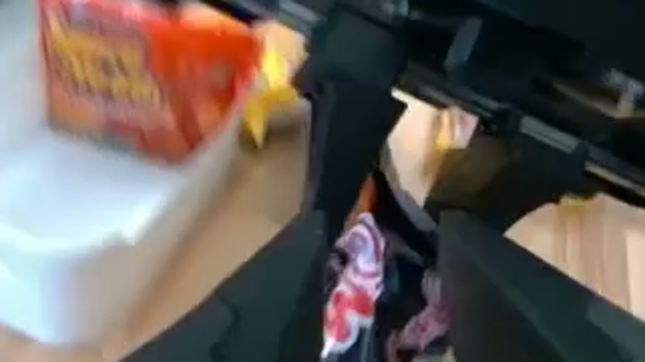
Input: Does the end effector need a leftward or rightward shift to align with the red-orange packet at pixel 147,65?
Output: left
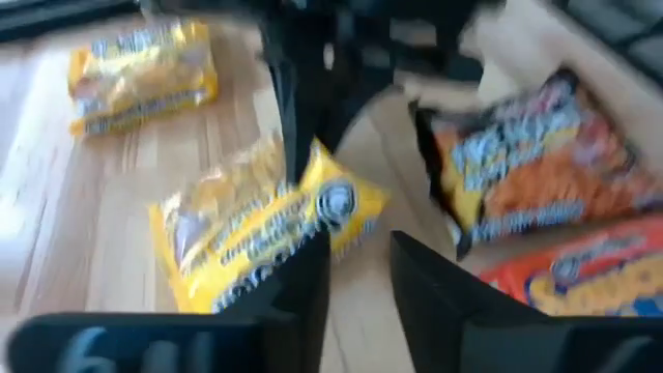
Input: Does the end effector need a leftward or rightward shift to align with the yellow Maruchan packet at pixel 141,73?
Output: left
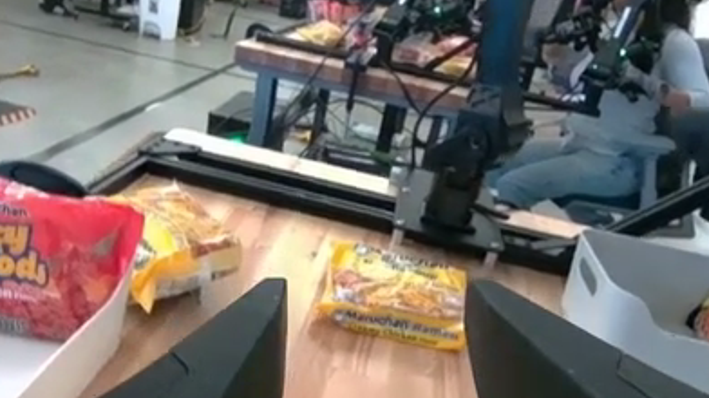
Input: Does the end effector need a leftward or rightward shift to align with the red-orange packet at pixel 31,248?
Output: left
